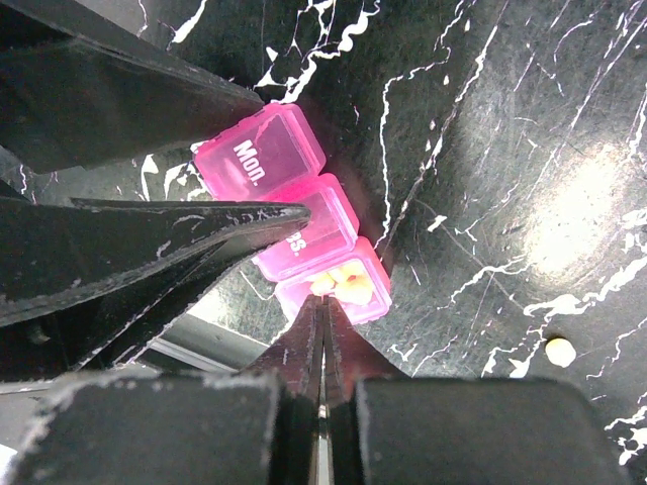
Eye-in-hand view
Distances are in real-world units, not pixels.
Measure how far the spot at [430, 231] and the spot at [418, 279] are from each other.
2.2 cm.
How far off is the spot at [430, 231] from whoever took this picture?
15.7 cm.
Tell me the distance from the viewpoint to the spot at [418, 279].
16.6 cm.
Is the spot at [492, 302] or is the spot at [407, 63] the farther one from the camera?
The spot at [492, 302].
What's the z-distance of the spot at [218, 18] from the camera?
13.8 cm.
